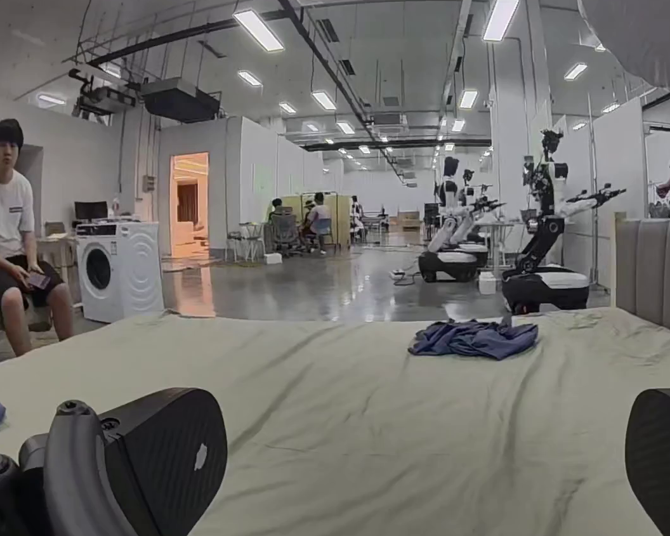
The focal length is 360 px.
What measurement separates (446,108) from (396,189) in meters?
2.340

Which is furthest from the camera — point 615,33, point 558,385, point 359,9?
point 359,9

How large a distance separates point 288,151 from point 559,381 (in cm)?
831.0

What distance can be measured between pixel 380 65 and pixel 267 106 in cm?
305.4

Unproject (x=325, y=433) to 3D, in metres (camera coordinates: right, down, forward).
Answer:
(-0.028, 0.295, 0.614)

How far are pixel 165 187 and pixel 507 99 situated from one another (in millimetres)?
7630

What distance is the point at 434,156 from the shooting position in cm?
784.4

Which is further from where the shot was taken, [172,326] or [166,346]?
[172,326]

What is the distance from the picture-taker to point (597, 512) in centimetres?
30.1

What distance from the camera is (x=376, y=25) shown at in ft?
22.382

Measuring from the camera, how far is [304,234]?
305.64 inches

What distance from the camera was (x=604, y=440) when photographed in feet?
1.419

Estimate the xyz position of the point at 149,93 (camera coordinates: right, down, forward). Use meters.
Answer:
(-3.902, -3.235, 6.174)

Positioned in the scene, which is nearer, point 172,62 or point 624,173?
point 624,173

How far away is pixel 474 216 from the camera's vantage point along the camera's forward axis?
4275 mm

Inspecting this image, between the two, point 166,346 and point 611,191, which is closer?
point 166,346

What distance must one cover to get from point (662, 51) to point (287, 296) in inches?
157.54

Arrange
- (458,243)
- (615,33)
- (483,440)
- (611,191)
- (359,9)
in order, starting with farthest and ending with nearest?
1. (359,9)
2. (458,243)
3. (611,191)
4. (615,33)
5. (483,440)

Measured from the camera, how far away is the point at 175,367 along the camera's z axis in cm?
92.6

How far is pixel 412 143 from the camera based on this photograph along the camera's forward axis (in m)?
7.875

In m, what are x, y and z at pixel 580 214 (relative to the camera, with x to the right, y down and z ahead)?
(2.738, -0.568, 3.372)

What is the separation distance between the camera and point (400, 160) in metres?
8.030

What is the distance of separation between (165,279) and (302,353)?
5.138m
